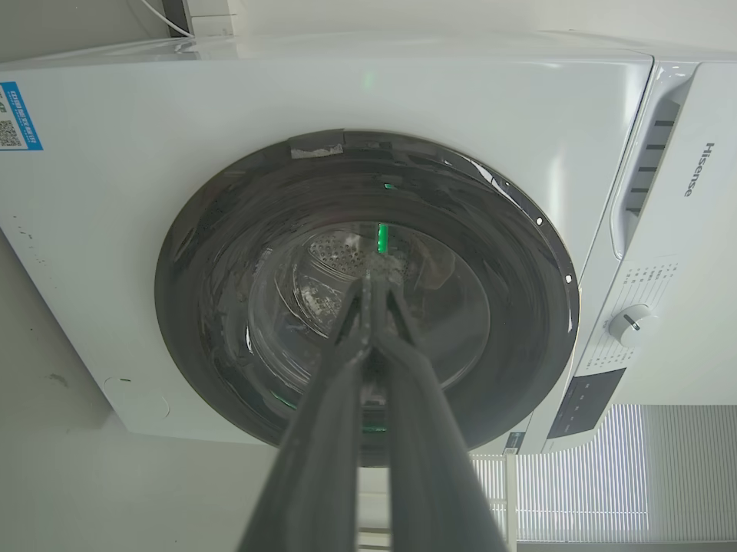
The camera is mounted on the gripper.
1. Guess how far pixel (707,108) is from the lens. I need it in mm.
323 millimeters
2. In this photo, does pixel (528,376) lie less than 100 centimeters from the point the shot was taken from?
yes
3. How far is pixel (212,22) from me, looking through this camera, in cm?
84.5 centimeters
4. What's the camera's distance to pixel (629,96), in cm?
31.5 centimeters
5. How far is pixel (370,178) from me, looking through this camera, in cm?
35.1 centimeters
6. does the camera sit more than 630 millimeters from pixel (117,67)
no
